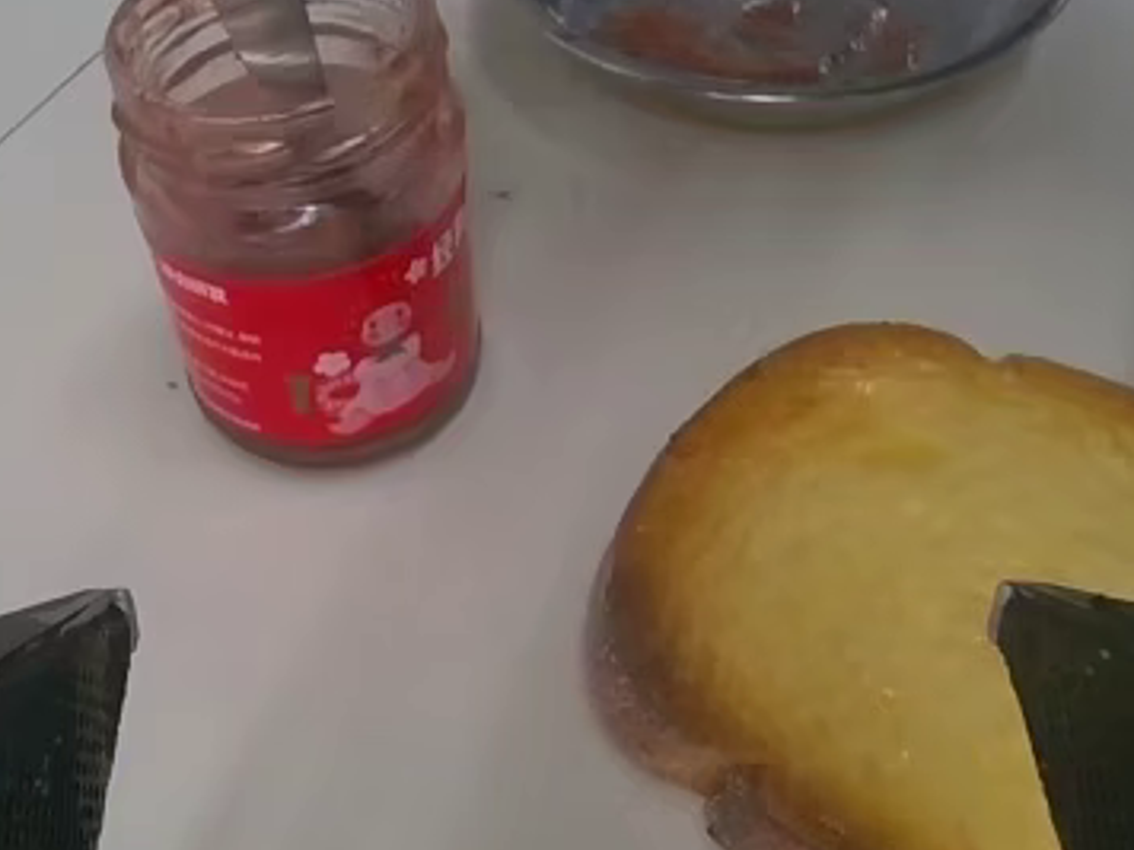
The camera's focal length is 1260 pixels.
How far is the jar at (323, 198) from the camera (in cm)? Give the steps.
Real size ≈ 5.3 cm
Edge pixels: (146, 237), (463, 169)
Size in pixels = √((463 - 146)² + (237 - 169)²) = 324 px
Depth = focal length · real size / size in pixels = 1260 · 5.3 / 324 = 20.6 cm
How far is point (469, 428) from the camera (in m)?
0.244
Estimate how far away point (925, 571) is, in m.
0.196
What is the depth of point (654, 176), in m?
0.285
